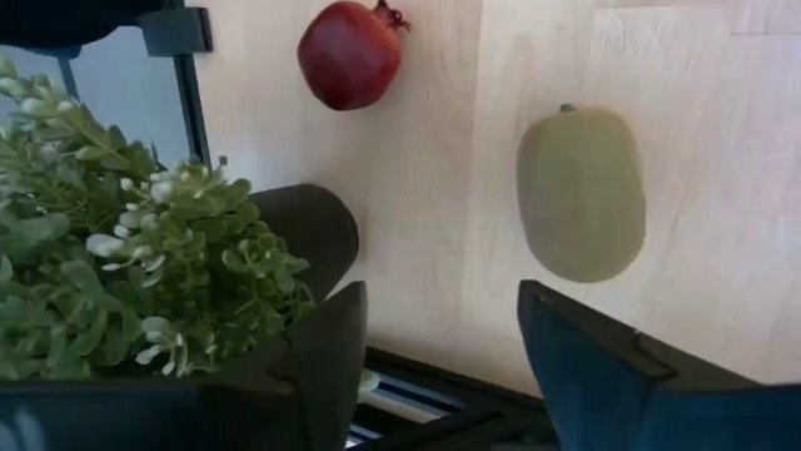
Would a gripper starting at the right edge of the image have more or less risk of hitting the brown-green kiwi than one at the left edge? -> more
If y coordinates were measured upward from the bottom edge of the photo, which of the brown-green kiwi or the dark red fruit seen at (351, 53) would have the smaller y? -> the brown-green kiwi
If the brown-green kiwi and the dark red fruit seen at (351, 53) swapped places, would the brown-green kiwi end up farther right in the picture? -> no
